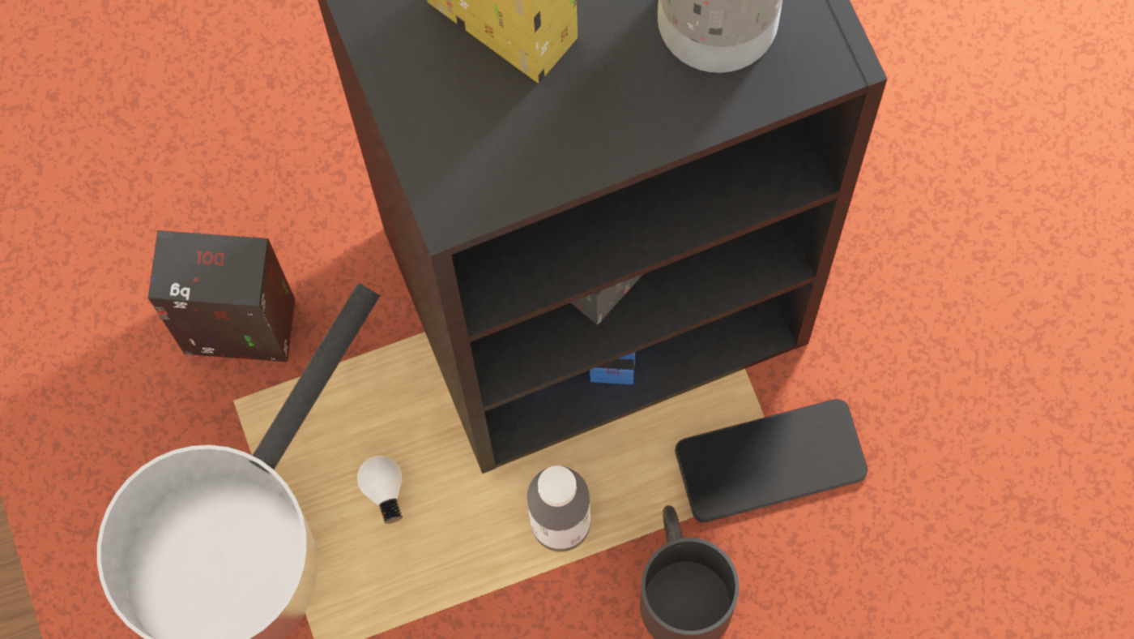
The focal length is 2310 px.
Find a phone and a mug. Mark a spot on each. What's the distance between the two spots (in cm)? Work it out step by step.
Phone: at (770, 461), depth ≈ 197.3 cm
Mug: at (688, 587), depth ≈ 194.9 cm
Gap across the image ≈ 12.7 cm
Depth gap = 197.3 − 194.9 = 2.4 cm
Distance = √(gap across the image² + depth gap²) = √(12.7² + 2.4²) = 12.9 cm
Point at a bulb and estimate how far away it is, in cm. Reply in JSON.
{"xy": [381, 485], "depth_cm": 194.6}
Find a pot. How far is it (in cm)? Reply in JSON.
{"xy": [221, 525], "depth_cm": 196.9}
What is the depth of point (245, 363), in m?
2.016
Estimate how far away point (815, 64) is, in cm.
144.2
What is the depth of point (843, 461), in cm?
197.1
